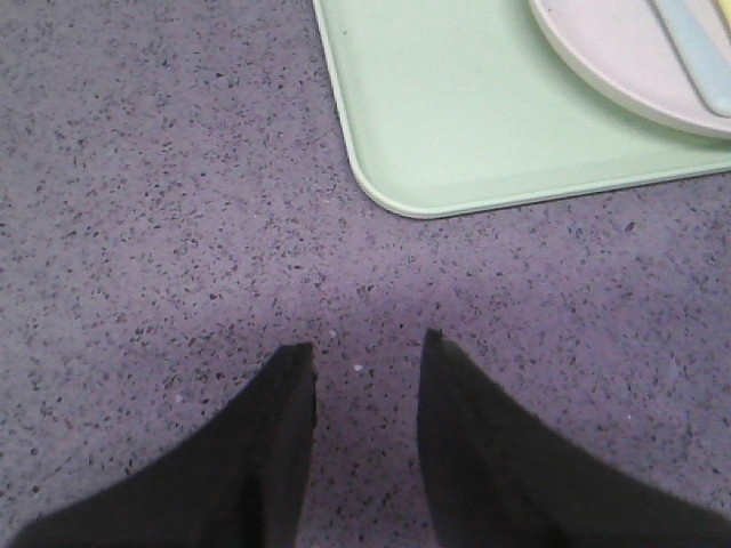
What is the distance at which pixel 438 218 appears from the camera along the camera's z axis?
0.852 feet

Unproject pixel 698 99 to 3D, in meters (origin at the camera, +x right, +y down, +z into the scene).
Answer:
(0.169, -0.076, 0.288)

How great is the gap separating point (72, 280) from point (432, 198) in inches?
6.30

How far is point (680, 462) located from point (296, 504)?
189 millimetres

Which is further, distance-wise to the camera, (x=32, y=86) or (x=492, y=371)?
(x=32, y=86)

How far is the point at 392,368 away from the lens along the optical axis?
23.1 cm

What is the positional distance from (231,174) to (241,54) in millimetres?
71

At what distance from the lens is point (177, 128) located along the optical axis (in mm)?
270

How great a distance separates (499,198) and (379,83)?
89 millimetres

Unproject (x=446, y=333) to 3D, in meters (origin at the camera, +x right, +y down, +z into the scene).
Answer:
(0.034, 0.036, 0.237)

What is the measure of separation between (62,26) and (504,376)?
0.28m

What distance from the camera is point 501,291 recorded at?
0.25 metres

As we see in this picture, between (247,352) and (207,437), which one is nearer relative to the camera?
(207,437)

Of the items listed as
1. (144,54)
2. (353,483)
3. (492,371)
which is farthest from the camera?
(144,54)

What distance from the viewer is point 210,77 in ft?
0.93

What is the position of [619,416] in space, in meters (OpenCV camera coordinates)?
(0.103, 0.068, 0.229)

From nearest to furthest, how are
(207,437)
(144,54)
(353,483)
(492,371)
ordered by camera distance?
(207,437) → (353,483) → (492,371) → (144,54)

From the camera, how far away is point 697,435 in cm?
22.8

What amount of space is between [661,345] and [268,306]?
16.9 centimetres

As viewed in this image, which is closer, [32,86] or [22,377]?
[22,377]

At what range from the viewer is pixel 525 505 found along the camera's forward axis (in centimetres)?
6.4

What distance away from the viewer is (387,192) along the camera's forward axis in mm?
260

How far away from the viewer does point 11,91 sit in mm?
271
